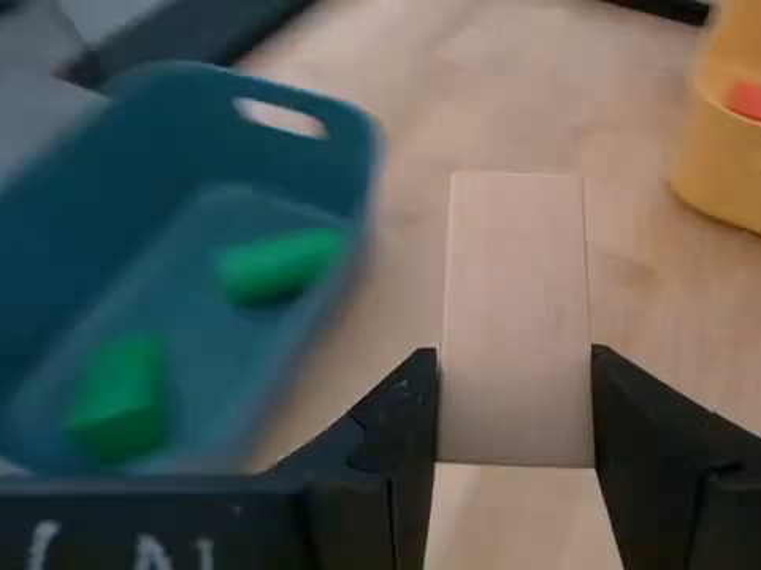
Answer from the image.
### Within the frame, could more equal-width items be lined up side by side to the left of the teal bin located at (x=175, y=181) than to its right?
no

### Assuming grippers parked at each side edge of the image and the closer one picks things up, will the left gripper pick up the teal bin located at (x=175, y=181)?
yes

